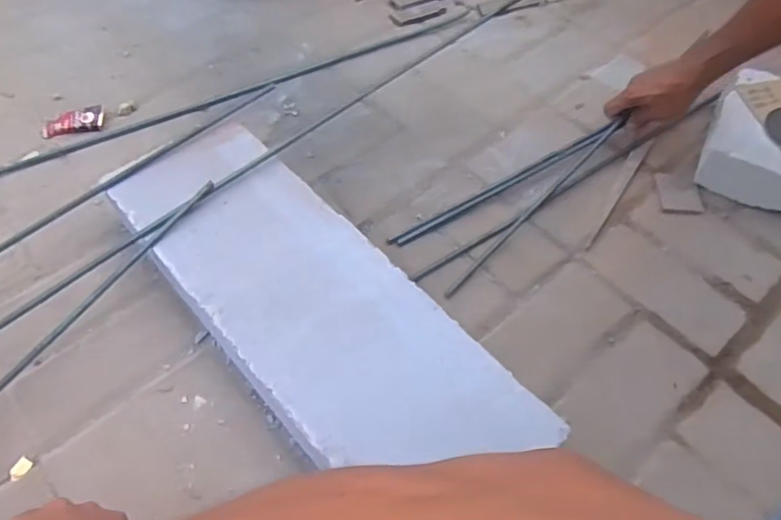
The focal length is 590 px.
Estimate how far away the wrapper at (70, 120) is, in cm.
85.0
